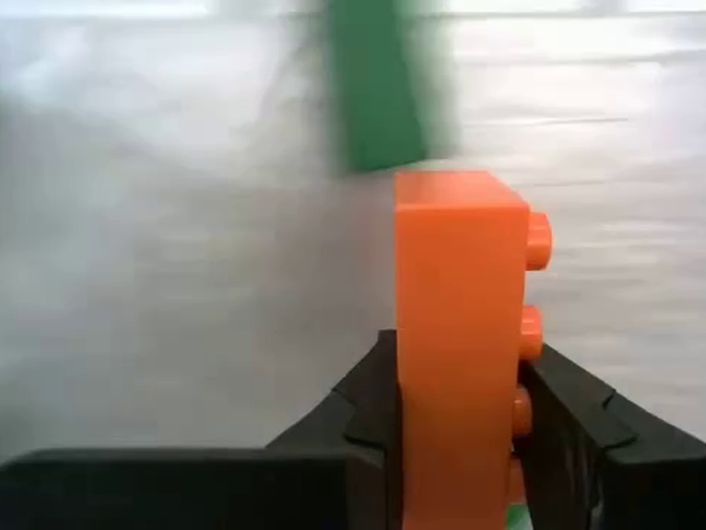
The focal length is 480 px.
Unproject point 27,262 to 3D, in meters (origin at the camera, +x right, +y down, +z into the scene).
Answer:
(-0.082, -0.001, 0.127)

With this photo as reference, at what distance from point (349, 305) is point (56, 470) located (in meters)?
0.10

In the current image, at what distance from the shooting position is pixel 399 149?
0.13 m

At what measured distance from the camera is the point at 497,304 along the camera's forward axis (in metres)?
0.07

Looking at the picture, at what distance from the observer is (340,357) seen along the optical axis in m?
0.14

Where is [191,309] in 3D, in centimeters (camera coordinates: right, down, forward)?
(-4.4, 1.2, 13.4)

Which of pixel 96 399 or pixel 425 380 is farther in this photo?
pixel 96 399

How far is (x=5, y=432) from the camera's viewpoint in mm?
137

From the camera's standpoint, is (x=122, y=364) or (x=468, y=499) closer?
(x=468, y=499)

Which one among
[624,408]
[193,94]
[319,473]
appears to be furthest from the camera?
[193,94]

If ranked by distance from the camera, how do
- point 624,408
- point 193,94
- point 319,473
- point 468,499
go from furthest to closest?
point 193,94 → point 468,499 → point 624,408 → point 319,473

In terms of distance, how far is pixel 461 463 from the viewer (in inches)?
3.22

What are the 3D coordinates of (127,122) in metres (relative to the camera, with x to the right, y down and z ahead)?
(-0.055, -0.035, 0.122)

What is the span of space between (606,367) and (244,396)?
11.6 centimetres

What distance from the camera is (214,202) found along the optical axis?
5.05 inches

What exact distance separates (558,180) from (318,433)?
0.11 metres

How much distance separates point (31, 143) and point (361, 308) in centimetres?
9.2

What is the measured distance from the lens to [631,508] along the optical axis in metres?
0.05

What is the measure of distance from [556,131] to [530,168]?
0.01m

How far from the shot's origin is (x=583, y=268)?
14.3cm

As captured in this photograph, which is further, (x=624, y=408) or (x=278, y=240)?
(x=278, y=240)

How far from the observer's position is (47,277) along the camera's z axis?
12.9 cm

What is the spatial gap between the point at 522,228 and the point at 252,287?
0.08 m
